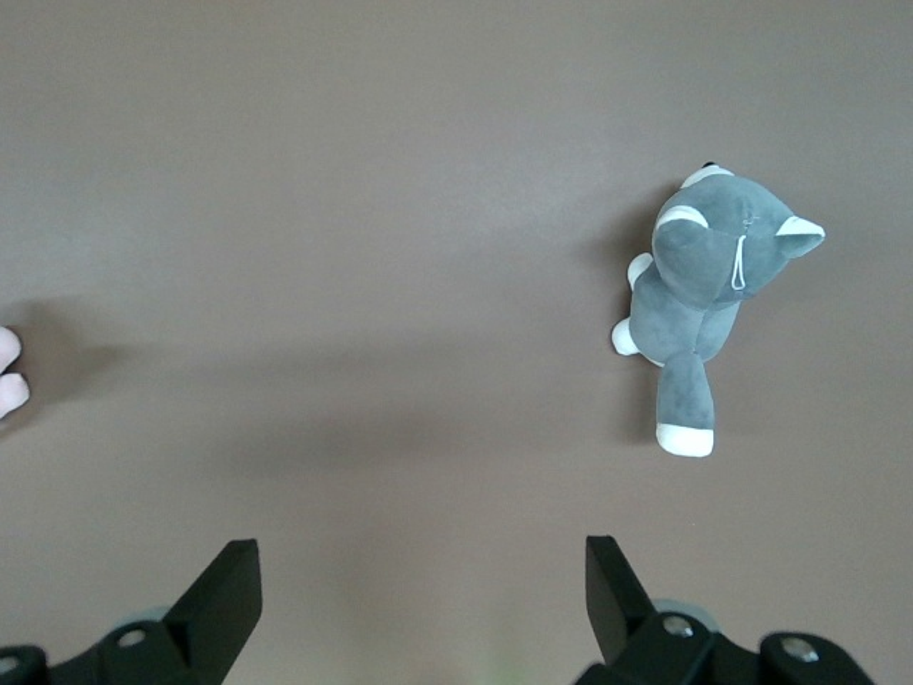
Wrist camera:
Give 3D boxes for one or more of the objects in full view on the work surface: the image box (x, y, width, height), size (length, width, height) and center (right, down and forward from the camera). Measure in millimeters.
- gray plush toy: [612, 163, 213, 294]; [260, 125, 152]; [215, -34, 535] mm

